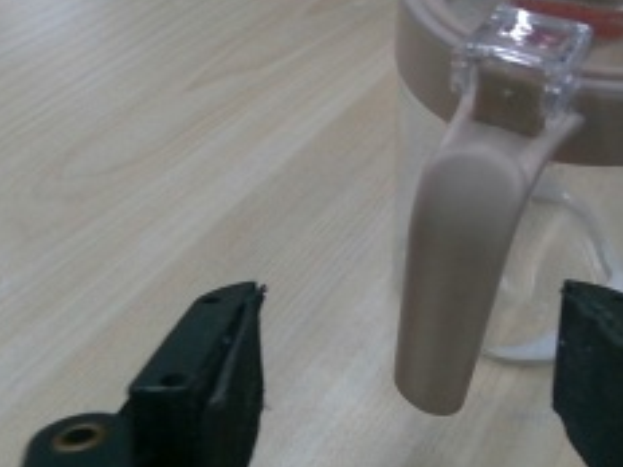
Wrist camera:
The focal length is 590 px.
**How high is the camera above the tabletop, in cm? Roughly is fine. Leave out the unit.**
15

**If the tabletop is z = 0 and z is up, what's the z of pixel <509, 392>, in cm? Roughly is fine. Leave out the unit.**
0

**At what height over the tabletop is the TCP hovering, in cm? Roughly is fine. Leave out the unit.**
6

